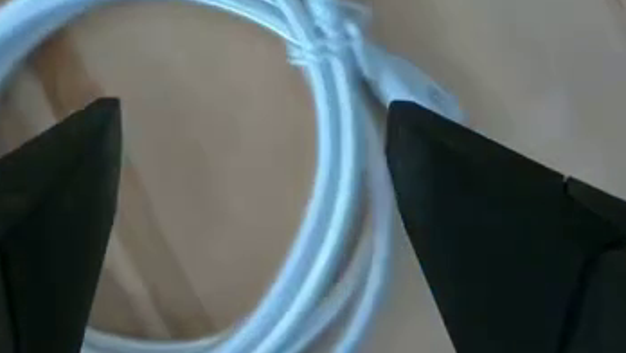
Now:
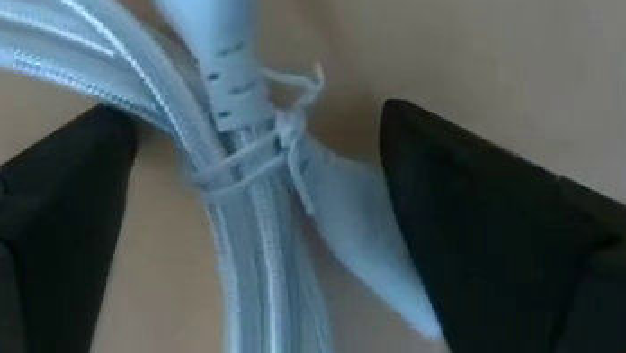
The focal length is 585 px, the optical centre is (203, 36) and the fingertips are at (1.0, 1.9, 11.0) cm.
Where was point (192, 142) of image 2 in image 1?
[300, 33]
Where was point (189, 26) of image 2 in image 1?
out of view
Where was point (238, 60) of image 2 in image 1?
out of view
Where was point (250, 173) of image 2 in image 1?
[333, 49]
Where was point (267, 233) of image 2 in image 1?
[341, 85]
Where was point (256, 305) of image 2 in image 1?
[335, 124]
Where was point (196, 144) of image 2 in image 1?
[303, 33]
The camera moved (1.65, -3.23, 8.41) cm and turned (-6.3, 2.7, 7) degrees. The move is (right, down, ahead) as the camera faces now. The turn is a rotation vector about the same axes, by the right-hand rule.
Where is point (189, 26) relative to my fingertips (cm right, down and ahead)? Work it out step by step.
Match in image 1: out of view, so can't triangulate
Depth ≈ 9.0 cm
Right of the camera = (x - centre x) * depth / focal length = (189 - 203) * 9.0 / 585 = -0.2 cm
Down from the camera = (y - centre y) * depth / focal length = (26 - 36) * 9.0 / 585 = -0.2 cm
Offset = (right, down, depth) - fingertips = (-0.2, -0.2, 9.0) - (1.0, 1.9, 11.0) = (-1.2, -2.1, -2.0) cm
Between the fingers? no
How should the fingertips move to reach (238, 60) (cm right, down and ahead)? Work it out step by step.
Match in image 1: out of view, so can't triangulate
Depth ≈ 9.1 cm
Right of the camera = (x - centre x) * depth / focal length = (238 - 203) * 9.1 / 585 = 0.5 cm
Down from the camera = (y - centre y) * depth / focal length = (60 - 36) * 9.1 / 585 = 0.4 cm
Offset = (right, down, depth) - fingertips = (0.5, 0.4, 9.1) - (1.0, 1.9, 11.0) = (-0.5, -1.5, -1.9) cm
Between the fingers? no
